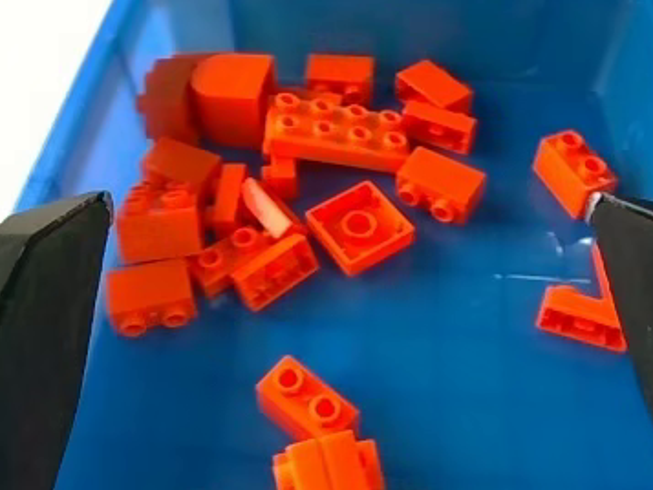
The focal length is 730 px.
greater camera distance (the orange brick seen at (x=306, y=128), the shallow blue plastic bin):
The orange brick.
the orange brick seen at (x=306, y=128) overall length:
5.7 centimeters.
Euclidean the orange brick seen at (x=306, y=128)–the shallow blue plastic bin seen at (x=509, y=421):
13.3 centimeters.
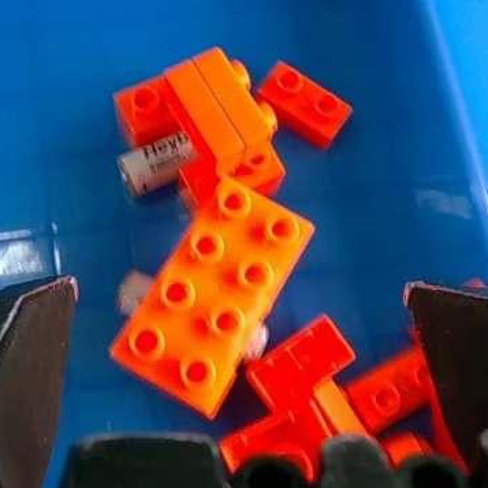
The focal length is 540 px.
greater camera distance (the small grey-silver battery seen at (x=149, y=167), the orange brick seen at (x=219, y=283)):
The small grey-silver battery.
Euclidean the orange brick seen at (x=219, y=283)–the small grey-silver battery seen at (x=149, y=167):
5.2 centimeters.
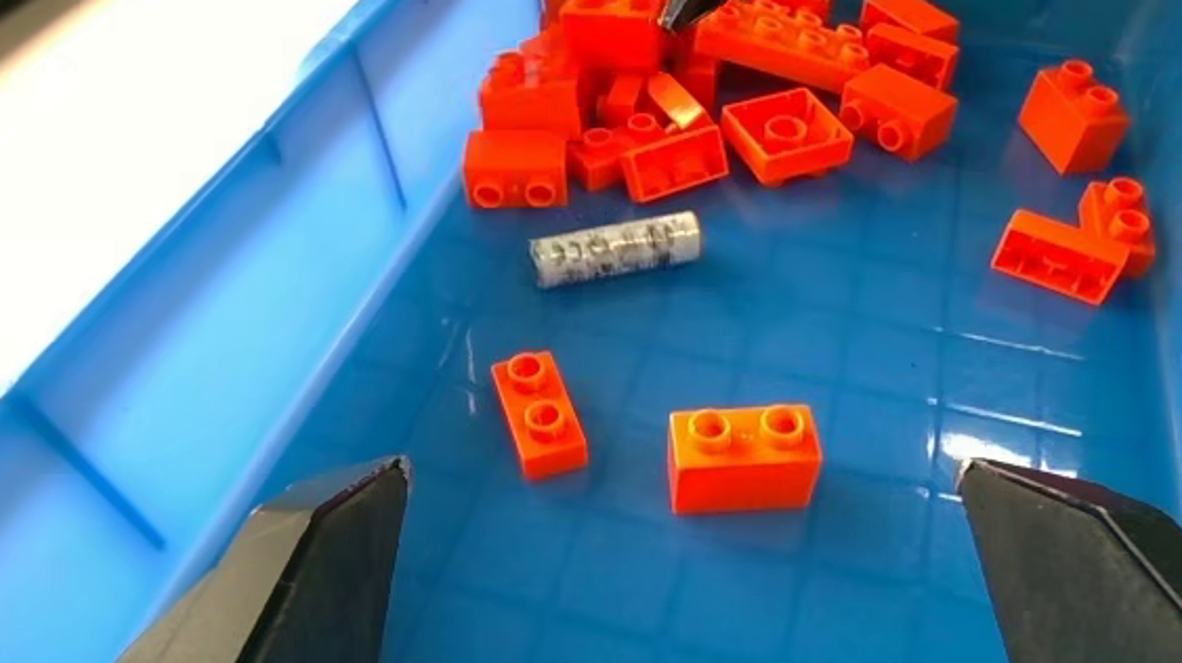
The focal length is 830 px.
greater camera distance (the orange brick seen at (x=735, y=458), the small grey-silver battery):
The small grey-silver battery.
Euclidean the orange brick seen at (x=735, y=458)–the small grey-silver battery seen at (x=605, y=252):
8.0 centimeters.
